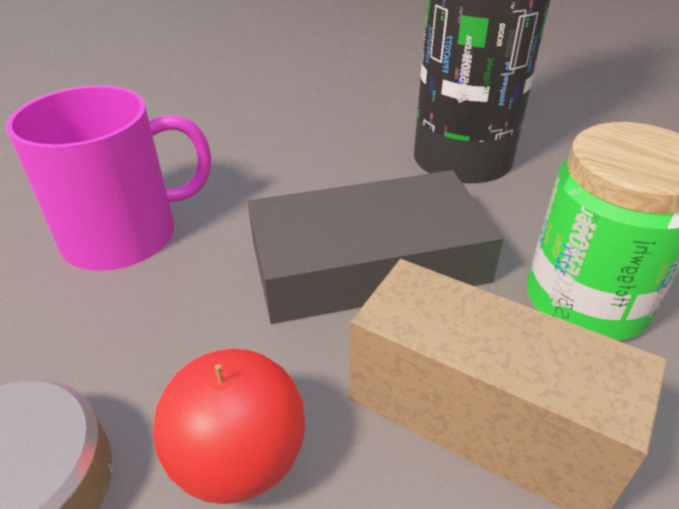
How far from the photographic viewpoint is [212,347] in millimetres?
342

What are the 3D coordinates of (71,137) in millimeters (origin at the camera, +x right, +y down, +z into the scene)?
(-192, -83, 406)

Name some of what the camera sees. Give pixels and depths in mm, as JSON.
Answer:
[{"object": "box", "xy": [366, 241], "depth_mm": 354}, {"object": "mug", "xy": [102, 176], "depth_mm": 349}]

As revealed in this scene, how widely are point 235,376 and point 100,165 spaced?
17.6 centimetres

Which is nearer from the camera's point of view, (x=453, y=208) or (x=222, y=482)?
(x=222, y=482)

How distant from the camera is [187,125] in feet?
1.27

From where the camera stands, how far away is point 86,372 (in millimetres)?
328

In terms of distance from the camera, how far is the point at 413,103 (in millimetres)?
585

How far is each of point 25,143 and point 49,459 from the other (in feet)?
0.61

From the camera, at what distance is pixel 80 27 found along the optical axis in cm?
76.1

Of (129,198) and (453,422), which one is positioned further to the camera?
(129,198)

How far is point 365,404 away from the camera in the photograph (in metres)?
0.30

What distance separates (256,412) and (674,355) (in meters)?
0.25

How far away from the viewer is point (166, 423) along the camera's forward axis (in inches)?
9.48

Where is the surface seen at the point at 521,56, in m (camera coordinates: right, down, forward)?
(0.131, -0.143, 0.408)

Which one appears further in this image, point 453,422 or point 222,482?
point 453,422

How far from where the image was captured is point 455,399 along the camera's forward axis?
0.26 meters

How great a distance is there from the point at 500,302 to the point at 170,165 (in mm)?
331
